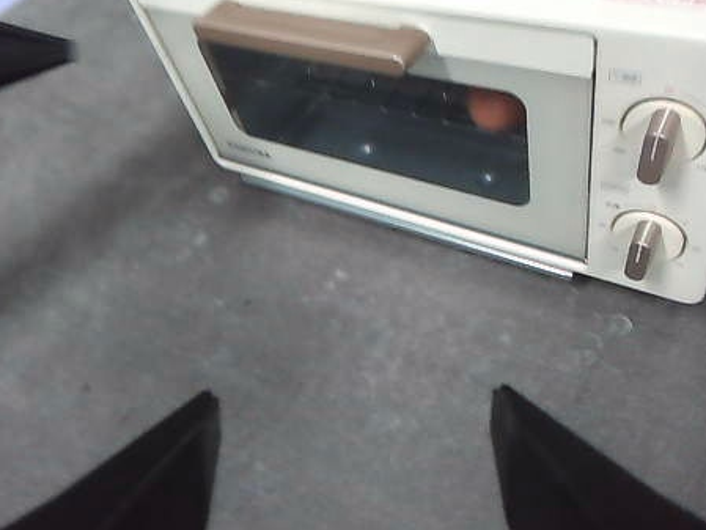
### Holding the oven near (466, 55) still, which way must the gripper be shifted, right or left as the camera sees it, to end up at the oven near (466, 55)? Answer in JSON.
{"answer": "right"}

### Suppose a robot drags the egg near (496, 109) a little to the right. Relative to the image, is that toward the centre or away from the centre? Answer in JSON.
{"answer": "away from the centre"}

